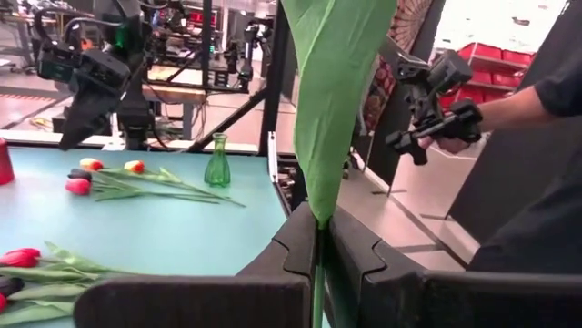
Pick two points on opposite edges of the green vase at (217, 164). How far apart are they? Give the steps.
True span ≈ 13.1 cm
Endpoints: (217, 133), (217, 186)
Span in the image = 186 − 133 = 53 px
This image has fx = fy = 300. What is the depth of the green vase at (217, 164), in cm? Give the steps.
Depth = focal length × true span ÷ span in the image = 300 × 13.1 ÷ 53 = 74.2 cm
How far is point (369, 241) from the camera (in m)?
0.073
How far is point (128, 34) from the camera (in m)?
0.442
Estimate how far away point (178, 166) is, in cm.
77.6
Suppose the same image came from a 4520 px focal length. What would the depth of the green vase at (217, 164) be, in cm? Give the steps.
Depth = focal length × true span ÷ span in the image = 4520 × 13.1 ÷ 53 = 1117.2 cm
